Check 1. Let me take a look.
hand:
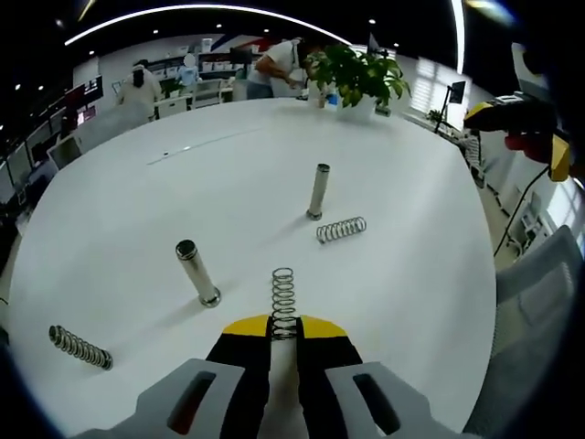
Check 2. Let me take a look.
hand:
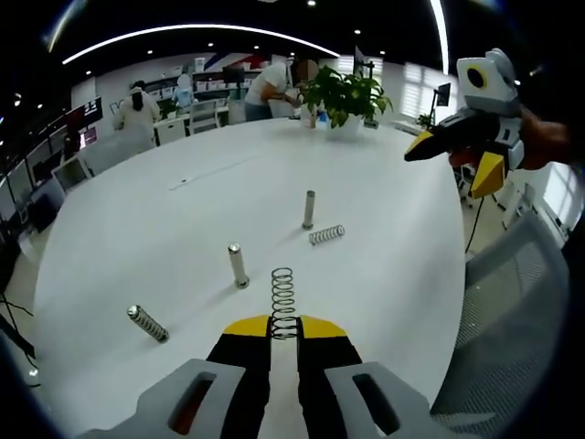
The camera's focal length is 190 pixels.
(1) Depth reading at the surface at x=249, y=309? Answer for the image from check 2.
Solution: 185 mm
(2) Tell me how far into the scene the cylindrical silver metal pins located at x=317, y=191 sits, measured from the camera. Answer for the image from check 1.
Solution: 181 mm
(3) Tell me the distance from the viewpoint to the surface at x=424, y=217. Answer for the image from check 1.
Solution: 224 mm
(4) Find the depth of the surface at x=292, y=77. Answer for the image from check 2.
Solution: 1198 mm
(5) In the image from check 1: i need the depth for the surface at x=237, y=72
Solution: 2813 mm
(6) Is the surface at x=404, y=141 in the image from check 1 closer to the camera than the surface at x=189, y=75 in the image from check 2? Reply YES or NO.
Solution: YES
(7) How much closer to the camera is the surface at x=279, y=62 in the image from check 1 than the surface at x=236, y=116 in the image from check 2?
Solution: 990 mm
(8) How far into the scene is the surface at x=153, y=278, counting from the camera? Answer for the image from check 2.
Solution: 202 mm
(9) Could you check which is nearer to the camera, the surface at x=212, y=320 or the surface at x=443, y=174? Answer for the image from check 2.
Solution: The surface at x=212, y=320
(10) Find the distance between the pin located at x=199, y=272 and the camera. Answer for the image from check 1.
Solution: 98 mm
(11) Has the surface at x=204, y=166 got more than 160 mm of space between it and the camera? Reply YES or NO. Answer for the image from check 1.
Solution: YES
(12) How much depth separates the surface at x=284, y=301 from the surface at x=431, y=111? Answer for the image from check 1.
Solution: 2359 mm
